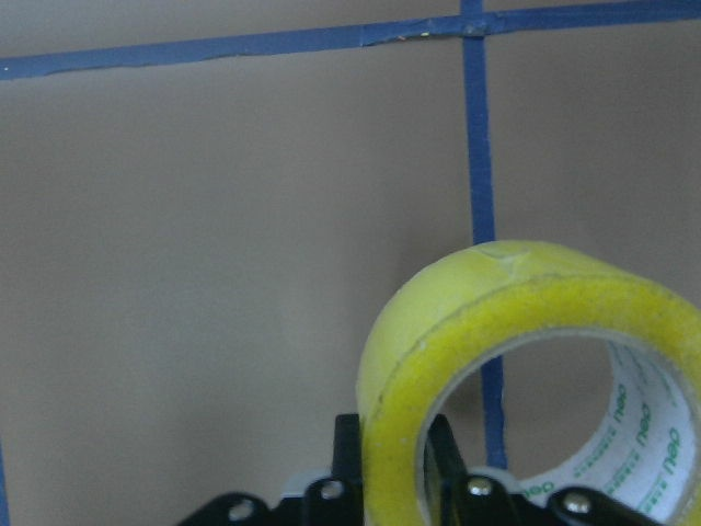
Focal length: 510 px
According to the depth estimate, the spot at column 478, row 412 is 23.7 cm from the camera.
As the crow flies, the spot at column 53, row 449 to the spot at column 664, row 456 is 26.1 cm.
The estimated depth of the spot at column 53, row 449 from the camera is 24.8 cm.
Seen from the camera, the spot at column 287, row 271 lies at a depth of 23.8 cm.
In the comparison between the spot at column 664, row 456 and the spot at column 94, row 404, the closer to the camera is the spot at column 664, row 456.
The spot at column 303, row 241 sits 23.7 cm from the camera.
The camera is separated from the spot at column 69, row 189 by 24.0 cm.
